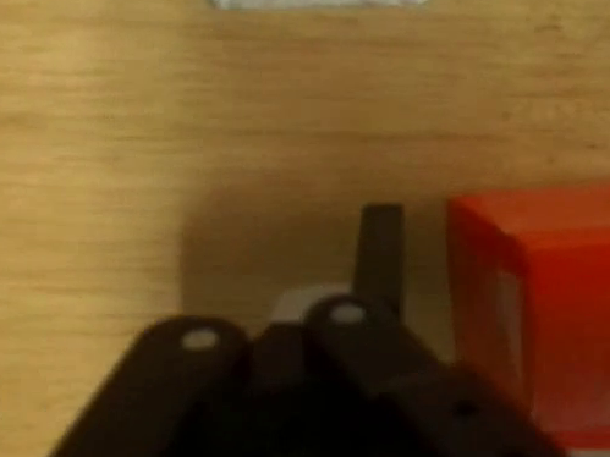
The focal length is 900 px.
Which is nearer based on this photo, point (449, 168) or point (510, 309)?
point (510, 309)

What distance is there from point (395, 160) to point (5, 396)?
3.35 inches

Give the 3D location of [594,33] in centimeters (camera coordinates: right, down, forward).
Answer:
(5.1, -3.5, 15.3)

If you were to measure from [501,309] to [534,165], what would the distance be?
32 mm

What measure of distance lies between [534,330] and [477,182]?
3.7 cm

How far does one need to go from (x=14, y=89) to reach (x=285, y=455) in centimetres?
8.4

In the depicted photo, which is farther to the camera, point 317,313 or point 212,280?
point 212,280

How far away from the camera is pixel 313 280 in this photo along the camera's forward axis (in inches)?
6.61

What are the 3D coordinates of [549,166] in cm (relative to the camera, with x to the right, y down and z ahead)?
(4.5, -1.1, 16.0)

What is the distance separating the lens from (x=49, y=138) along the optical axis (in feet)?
0.539

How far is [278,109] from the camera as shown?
160mm

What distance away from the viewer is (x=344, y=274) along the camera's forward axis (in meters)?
0.167

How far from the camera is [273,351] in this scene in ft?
0.402

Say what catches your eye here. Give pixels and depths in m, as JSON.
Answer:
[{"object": "orange-red block", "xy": [600, 335], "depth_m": 0.133}]

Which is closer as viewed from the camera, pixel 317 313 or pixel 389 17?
pixel 317 313

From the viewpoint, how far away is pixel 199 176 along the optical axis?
164 millimetres

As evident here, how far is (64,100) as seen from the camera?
16.2 centimetres

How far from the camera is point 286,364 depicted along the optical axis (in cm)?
11.9
